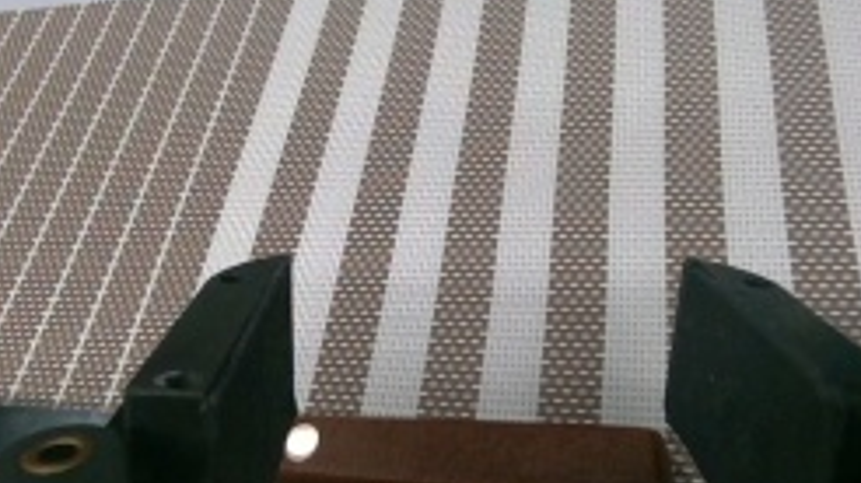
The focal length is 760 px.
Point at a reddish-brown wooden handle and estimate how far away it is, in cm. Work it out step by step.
Position in the image: (554, 474)
Edge pixels: (312, 454), (668, 479)
Span in pixels = √((668 − 312)² + (479 − 454)²) = 357 px
Real span ≈ 6.1 cm
Depth = focal length × real span / span in pixels = 760 × 6.1 / 357 = 13.0 cm
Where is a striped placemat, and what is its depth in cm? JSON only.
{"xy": [498, 131], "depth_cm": 17.7}
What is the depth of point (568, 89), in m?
0.179
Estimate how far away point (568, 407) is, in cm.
13.9
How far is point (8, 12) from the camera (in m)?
0.252
